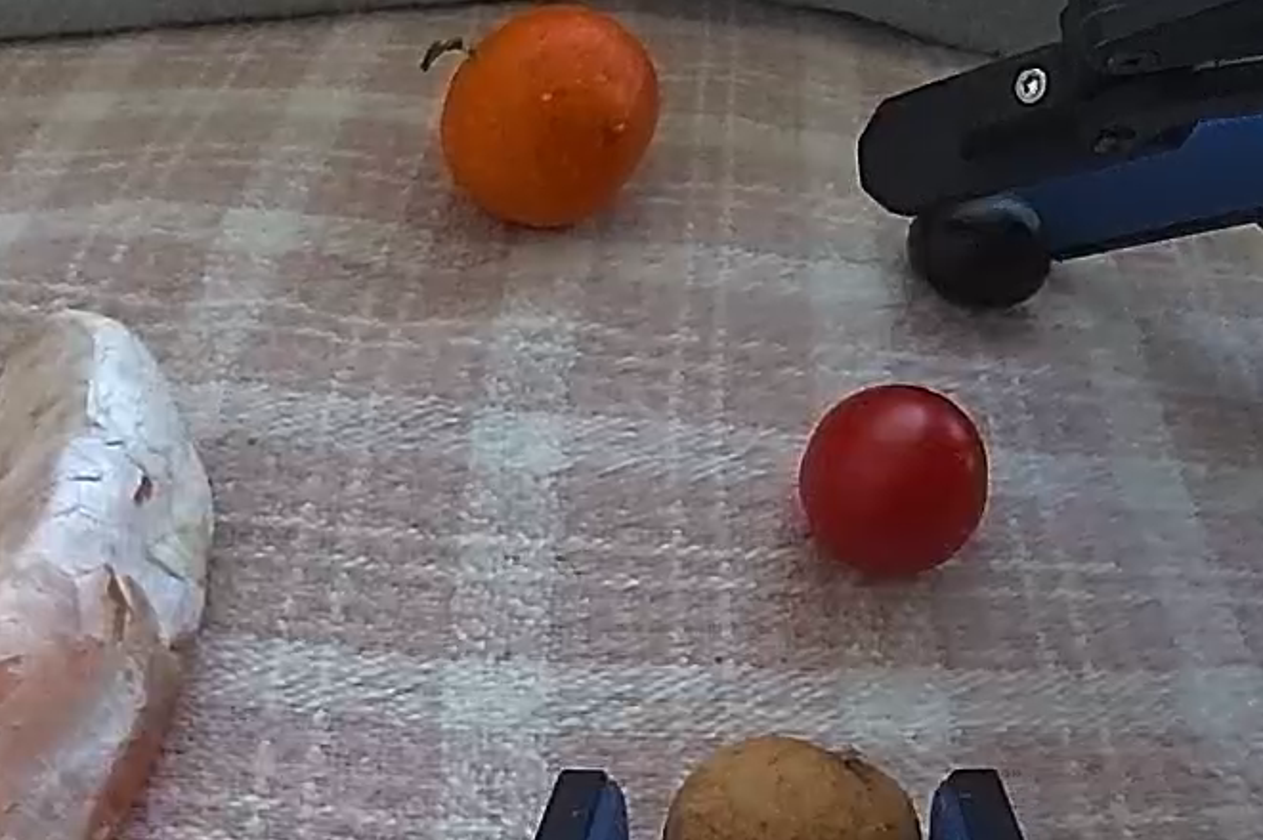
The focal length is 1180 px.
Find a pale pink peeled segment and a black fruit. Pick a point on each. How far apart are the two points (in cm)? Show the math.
Pale pink peeled segment: pixel (0, 684), depth ≈ 9.5 cm
Black fruit: pixel (983, 258), depth ≈ 18.8 cm
Difference in the image plane ≈ 12.3 cm
Depth difference = 18.8 - 9.5 = 9.3 cm
Straight-line distance = sqrt(difference in the image plane^2 + depth difference^2) = sqrt(12.3^2 + 9.3^2) = 15.4 cm
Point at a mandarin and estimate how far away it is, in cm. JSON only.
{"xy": [549, 115], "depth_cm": 16.7}
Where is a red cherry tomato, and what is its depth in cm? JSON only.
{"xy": [889, 478], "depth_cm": 14.4}
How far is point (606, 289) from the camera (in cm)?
17.9
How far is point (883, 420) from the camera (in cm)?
14.6
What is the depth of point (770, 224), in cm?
19.8
